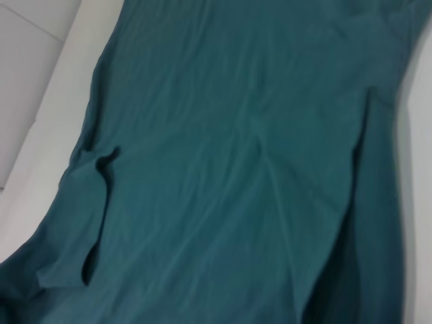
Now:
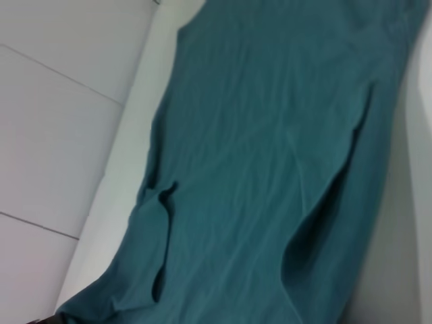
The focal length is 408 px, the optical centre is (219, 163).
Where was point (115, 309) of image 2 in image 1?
[40, 285]
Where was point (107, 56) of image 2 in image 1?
out of view
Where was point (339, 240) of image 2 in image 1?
[305, 262]
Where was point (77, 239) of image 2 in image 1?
[2, 188]
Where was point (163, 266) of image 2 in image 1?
[97, 244]
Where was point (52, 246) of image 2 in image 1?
out of view
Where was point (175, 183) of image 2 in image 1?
[117, 149]
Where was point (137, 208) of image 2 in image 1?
[69, 172]
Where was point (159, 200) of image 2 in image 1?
[96, 167]
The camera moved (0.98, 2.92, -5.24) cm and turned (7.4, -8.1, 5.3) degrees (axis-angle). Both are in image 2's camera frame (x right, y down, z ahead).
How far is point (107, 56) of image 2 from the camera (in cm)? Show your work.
In image 1: out of view, so can't triangulate
Estimated depth: about 115.3 cm
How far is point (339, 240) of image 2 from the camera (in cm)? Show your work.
In image 1: (305, 262)
Lens distortion: small
Without the rotation = (305, 262) rotated by (-7.4, 8.1, -5.3) degrees = (385, 314)
Disparity in y = 314 - 240 = 74 px
Pixels from centre = 314 - 163 = 151 px
Depth = (focal length * move down - pixels from centre * move ahead) / disparity = (408 * 2.92 - 151 * (-5.24)) / 74 = (1191.36 - (-791.24)) / 74 = 1982.6 / 74 = 26.8 cm
